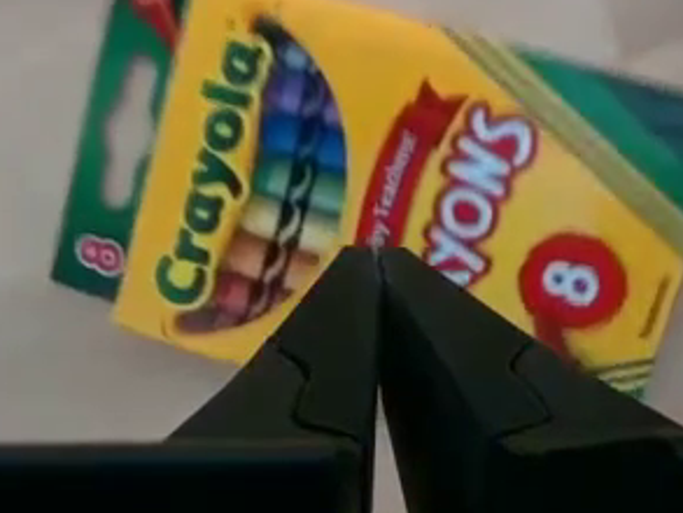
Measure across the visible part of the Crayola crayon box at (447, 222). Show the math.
Real size ≈ 11.6 cm
Opposite edges: (85, 127), (680, 284)
Size in pixels = sqrt((680 - 85)^2 + (284 - 127)^2) = 615 px
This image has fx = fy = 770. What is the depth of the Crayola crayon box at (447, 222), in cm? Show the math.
Distance = focal length * real size / size in pixels = 770 * 11.6 / 615 = 14.5 cm
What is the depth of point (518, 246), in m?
0.136
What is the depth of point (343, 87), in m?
0.138
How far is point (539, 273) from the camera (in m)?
0.135
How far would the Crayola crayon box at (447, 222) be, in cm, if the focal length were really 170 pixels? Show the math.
Distance = focal length * real size / size in pixels = 170 * 11.6 / 615 = 3.2 cm
